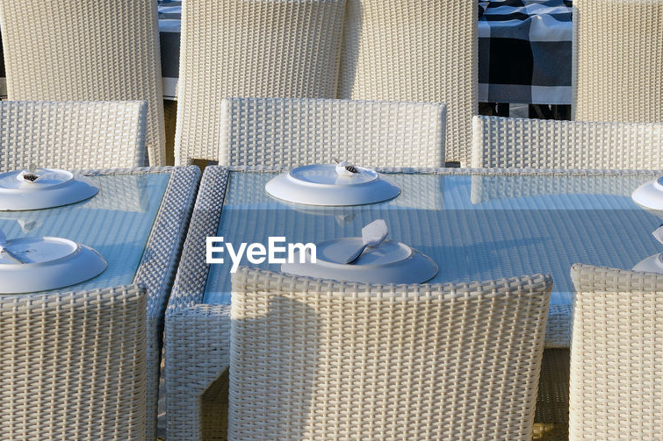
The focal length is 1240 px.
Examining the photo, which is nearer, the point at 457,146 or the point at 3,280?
the point at 3,280

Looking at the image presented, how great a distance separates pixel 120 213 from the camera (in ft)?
7.34

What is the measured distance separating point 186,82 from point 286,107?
32.6 inches

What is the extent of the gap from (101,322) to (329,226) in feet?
2.29

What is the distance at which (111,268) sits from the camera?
76.1 inches

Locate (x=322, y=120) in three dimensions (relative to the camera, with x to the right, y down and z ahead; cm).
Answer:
(-2, -23, 283)

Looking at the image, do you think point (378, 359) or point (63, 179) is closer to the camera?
point (378, 359)

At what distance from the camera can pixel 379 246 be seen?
1.95 m

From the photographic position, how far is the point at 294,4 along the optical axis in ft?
11.5

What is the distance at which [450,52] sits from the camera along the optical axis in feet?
11.9

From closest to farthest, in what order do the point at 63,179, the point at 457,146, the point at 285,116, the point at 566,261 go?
the point at 566,261, the point at 63,179, the point at 285,116, the point at 457,146

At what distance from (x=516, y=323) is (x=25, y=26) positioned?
7.87 feet

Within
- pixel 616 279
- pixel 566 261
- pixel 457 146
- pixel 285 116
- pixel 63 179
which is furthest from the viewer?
pixel 457 146

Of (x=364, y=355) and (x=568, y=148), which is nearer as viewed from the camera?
(x=364, y=355)

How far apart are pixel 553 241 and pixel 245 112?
97 cm

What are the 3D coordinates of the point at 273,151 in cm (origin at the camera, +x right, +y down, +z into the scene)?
(-13, -16, 282)

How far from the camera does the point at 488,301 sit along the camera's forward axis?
1.53 m

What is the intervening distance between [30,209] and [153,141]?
1.46 m

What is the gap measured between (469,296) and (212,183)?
3.29 ft

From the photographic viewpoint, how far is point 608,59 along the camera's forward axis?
359 cm

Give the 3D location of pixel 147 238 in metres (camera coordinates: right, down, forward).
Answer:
(-0.31, 0.03, 2.09)

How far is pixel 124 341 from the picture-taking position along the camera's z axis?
5.07 ft

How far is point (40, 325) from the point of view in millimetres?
1485
